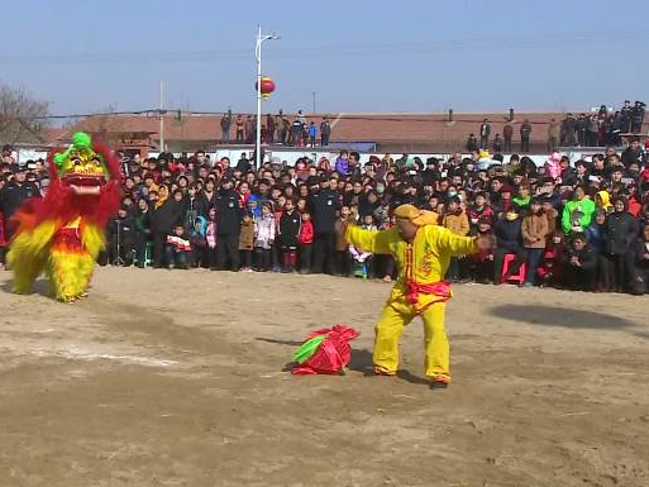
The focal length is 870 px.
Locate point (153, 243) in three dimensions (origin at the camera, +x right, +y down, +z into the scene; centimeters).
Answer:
(-292, 0, 1483)

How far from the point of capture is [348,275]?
14205 mm

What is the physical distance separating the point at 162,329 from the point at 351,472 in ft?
15.1

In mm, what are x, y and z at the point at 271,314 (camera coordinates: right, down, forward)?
(-608, 810, 9963)

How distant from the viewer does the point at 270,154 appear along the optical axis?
86.4ft

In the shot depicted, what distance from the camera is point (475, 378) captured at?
6.84m

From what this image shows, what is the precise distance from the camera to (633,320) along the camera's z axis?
10.1 m

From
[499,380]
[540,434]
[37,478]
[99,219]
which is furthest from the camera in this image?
[99,219]

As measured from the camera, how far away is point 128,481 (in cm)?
436

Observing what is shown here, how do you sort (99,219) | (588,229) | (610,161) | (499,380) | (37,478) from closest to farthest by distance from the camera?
(37,478) → (499,380) → (99,219) → (588,229) → (610,161)

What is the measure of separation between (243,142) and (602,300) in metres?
21.6

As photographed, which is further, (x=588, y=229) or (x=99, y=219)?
(x=588, y=229)

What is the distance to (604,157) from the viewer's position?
15773 millimetres

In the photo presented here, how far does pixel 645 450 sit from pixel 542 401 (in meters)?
1.12

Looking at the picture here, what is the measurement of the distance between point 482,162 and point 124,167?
750cm

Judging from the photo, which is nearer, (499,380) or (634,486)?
(634,486)

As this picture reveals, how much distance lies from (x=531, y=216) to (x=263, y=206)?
4396 mm

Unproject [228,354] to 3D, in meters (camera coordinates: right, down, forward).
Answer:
(-0.84, 0.98, 7.63)

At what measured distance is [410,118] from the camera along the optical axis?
1789 inches

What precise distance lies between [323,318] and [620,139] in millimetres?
17348

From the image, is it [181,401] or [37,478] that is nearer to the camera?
[37,478]

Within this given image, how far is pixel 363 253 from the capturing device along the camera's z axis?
13.8 meters

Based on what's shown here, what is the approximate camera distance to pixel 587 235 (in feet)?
42.0
